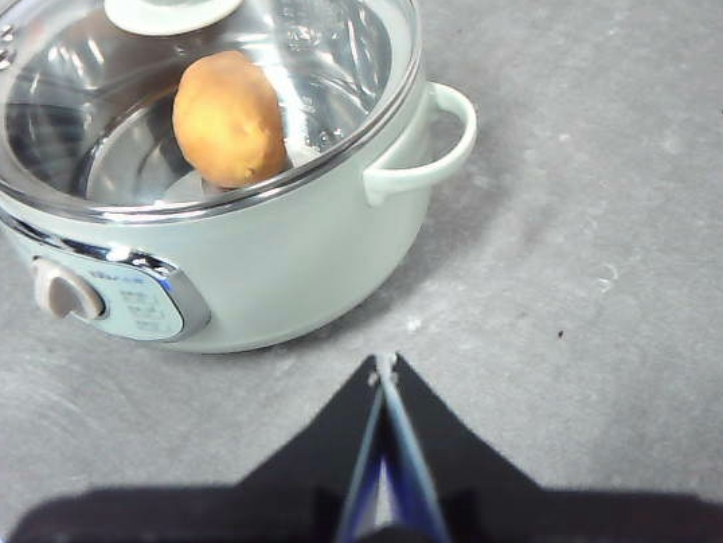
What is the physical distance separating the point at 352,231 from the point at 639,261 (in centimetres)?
19.8

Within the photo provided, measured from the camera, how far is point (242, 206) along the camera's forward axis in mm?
256

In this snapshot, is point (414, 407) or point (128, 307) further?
point (128, 307)

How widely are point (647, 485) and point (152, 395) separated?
27.2cm

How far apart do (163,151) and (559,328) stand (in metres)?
0.28

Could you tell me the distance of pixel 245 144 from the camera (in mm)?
340

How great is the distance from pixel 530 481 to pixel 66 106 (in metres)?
0.37

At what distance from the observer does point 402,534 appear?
9.7 centimetres

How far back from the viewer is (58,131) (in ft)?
1.19

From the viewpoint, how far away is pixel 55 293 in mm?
289

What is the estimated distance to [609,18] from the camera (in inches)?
20.66

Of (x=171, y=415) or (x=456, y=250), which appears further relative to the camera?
(x=456, y=250)

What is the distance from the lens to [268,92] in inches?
14.12

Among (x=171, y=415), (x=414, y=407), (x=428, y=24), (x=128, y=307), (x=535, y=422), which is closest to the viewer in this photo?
(x=414, y=407)

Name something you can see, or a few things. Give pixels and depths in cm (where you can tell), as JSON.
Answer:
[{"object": "glass lid", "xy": [187, 67]}, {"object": "handles", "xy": [465, 145], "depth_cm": 28.0}, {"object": "potato", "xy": [229, 116], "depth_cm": 33.8}]

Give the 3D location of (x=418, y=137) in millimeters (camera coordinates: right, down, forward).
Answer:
(29, -67, 302)

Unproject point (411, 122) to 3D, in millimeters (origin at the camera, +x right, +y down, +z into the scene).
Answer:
(25, -73, 296)

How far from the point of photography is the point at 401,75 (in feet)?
0.96
